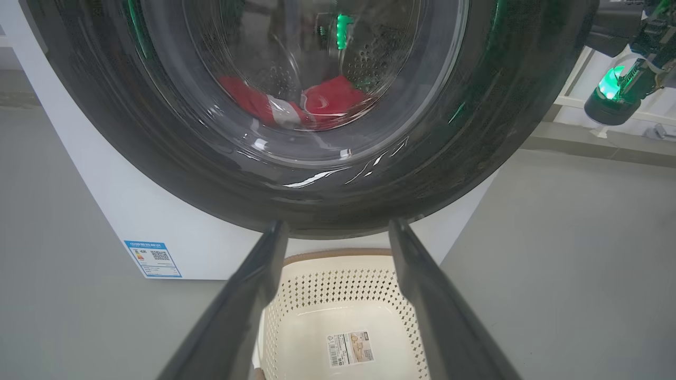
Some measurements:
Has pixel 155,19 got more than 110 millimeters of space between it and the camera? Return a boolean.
True
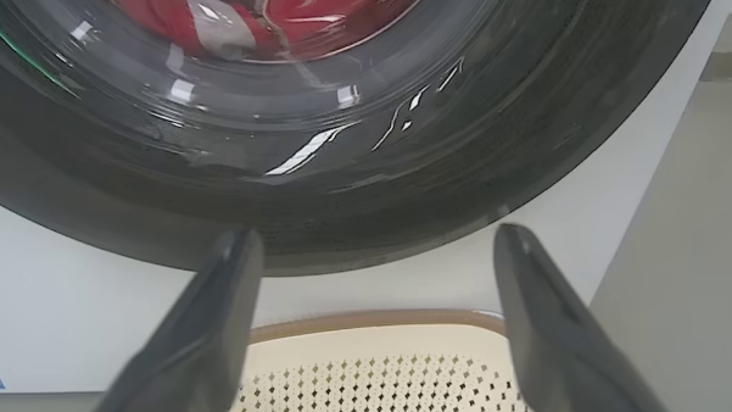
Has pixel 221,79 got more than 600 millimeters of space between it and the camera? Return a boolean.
False
